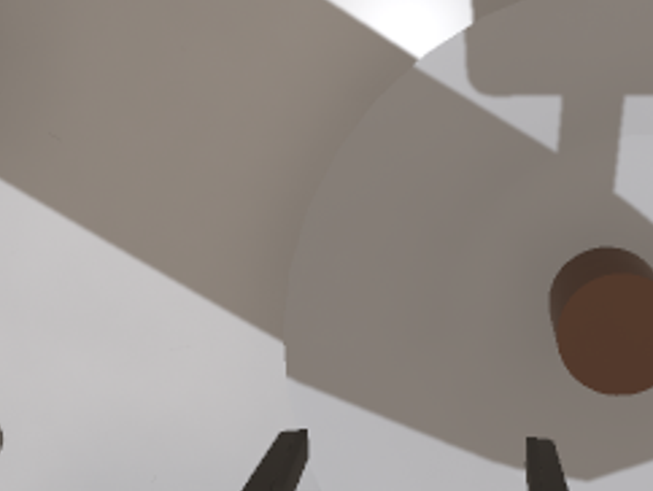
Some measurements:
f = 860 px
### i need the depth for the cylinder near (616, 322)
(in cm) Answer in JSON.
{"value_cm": 22.1}

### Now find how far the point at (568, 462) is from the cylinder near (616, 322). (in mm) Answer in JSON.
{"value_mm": 62}

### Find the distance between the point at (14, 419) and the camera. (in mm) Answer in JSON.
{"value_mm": 295}

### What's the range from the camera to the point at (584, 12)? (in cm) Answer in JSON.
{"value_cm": 21.6}

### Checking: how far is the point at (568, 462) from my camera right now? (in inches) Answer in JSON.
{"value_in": 10.3}

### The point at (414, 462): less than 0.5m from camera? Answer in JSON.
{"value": true}

